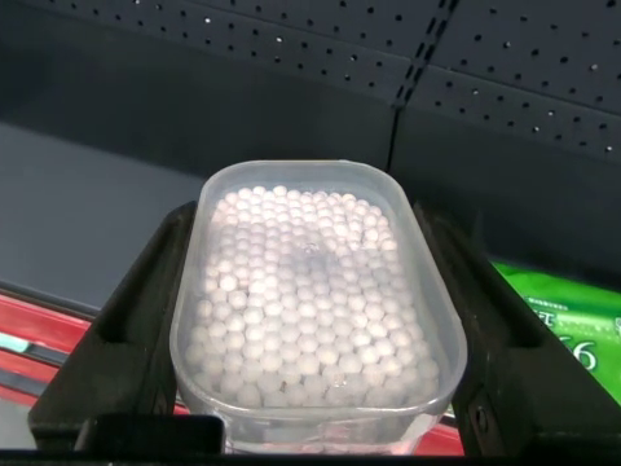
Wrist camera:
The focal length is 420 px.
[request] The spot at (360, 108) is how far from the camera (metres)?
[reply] Close to 0.444 m.
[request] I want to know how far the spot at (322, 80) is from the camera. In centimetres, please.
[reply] About 45.1 cm.
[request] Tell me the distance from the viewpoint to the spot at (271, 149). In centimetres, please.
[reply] I'd estimate 38.6 cm.
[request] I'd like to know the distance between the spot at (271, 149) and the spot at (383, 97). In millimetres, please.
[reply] Close to 149 mm.
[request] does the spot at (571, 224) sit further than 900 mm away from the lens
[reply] no
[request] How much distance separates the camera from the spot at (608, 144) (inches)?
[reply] 18.1 in.
